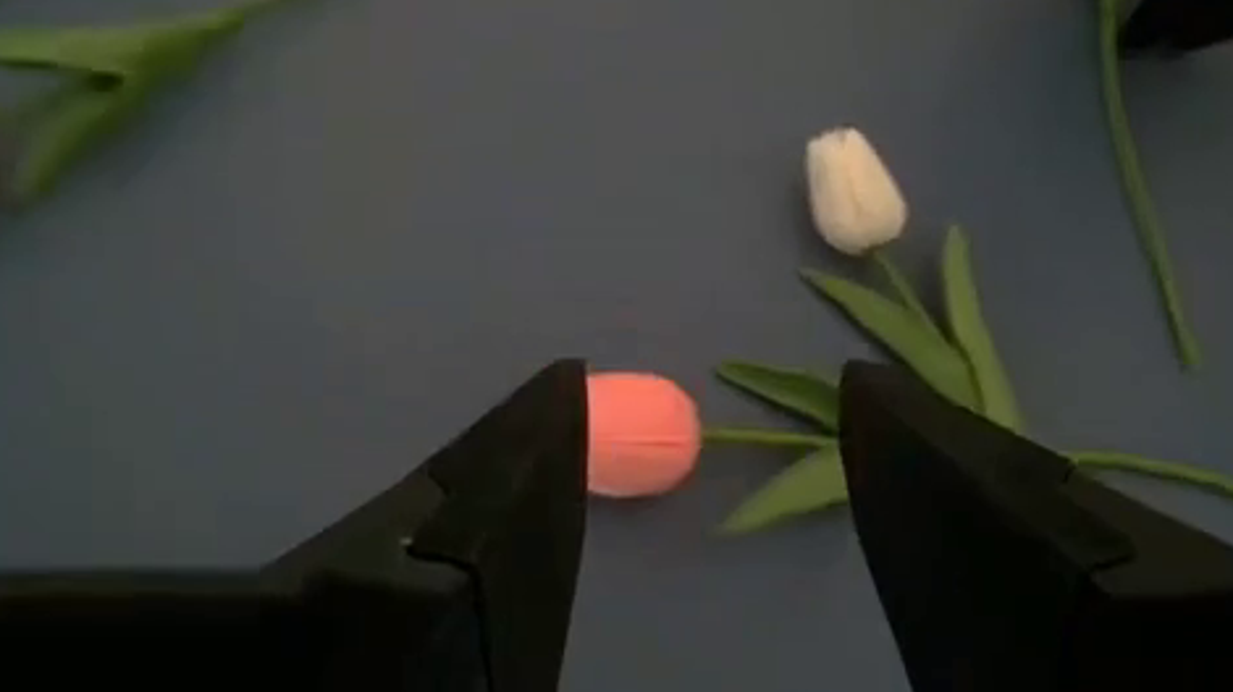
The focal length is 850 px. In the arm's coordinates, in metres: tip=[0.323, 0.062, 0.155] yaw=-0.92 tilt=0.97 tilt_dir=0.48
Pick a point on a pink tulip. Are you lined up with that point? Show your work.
Pink tulip: at (638, 436)
Going straight down, the gripper lands at: (547, 633)
Error right in the image ≈ 0.019 m
Error up in the image ≈ 0.047 m
Image right, in the arm's axes = (cos(yaw), sin(yaw)) = (cos(-0.92), sin(-0.92)) = (0.606, -0.796)
Image up, in the arm's axes = (-sin(yaw), cos(yaw)) = (0.796, 0.606)
Move = error right × image right + error up × image up = 0.019 × (0.606, -0.796) + 0.047 × (0.796, 0.606) = (0.049, 0.013) m
New position = tip + move = (0.323, 0.062) + (0.049, 0.013) = (0.372, 0.075) m
Length of the move = √(0.049² + 0.013²) = 0.051 m
Lined up (within 0.02 m)? 0.051 ≥ 0.02, so no
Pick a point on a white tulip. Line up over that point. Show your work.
White tulip: at (853, 190)
Going straight down, the gripper lands at: (547, 633)
Error right in the image ≈ 0.094 m
Error up in the image ≈ 0.143 m
Image right, in the arm's axes = (cos(yaw), sin(yaw)) = (cos(-0.92), sin(-0.92)) = (0.606, -0.796)
Image up, in the arm's axes = (-sin(yaw), cos(yaw)) = (0.796, 0.606)
Move = error right × image right + error up × image up = 0.094 × (0.606, -0.796) + 0.143 × (0.796, 0.606) = (0.171, 0.012) m
New position = tip + move = (0.323, 0.062) + (0.171, 0.012) = (0.494, 0.074) m
Length of the move = √(0.171² + 0.012²) = 0.171 m
Lined up to begin with (within 0.02 m)? 0.171 ≥ 0.02, so no
